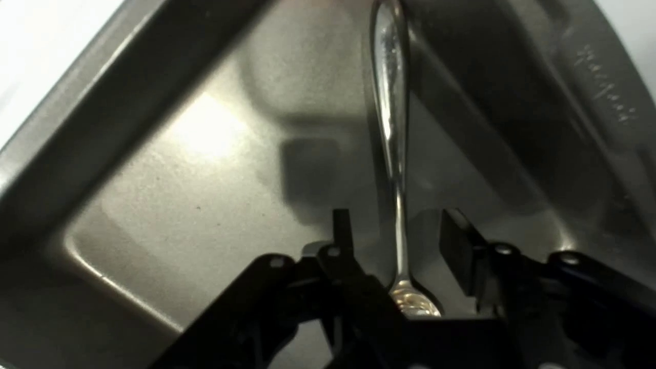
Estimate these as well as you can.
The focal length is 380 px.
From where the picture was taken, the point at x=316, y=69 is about 16 cm away.
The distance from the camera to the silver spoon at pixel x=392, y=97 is 16 cm.
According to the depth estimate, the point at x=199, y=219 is 18 cm from the camera.
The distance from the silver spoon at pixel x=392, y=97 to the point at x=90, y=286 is 17 cm.
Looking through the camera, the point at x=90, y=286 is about 18 cm away.
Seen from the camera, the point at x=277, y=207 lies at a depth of 18 cm.
